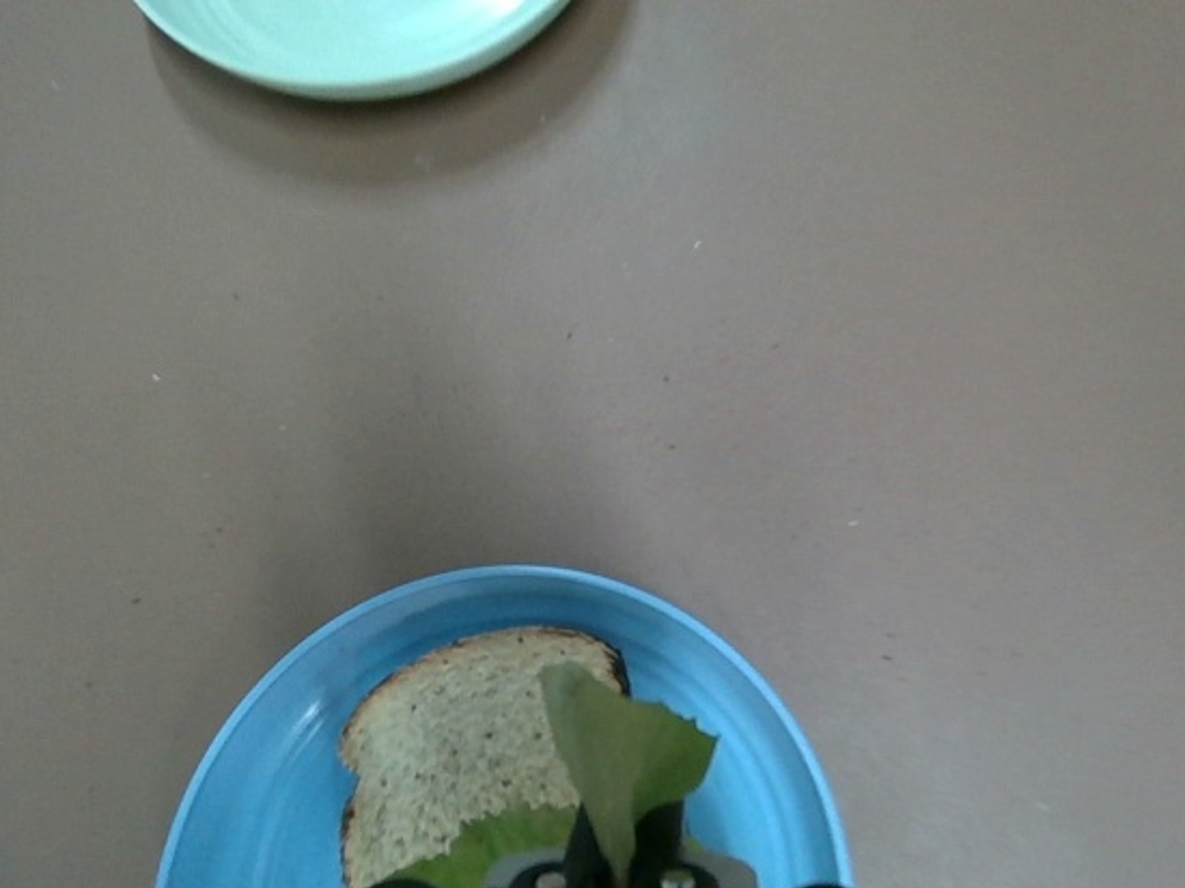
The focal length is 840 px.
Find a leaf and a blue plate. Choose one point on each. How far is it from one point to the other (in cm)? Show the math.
Leaf: at (634, 755), depth ≈ 14.9 cm
Blue plate: at (251, 856), depth ≈ 24.2 cm
Offset in the image plane ≈ 13.2 cm
Depth offset = 24.2 - 14.9 = 9.3 cm
Distance = √(offset in the image plane² + depth offset²) = √(13.2² + 9.3²) = 16.1 cm
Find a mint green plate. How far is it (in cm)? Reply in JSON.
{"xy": [309, 48], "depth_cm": 31.9}
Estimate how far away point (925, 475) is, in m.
0.29
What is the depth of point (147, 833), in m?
0.26
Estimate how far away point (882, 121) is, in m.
0.32
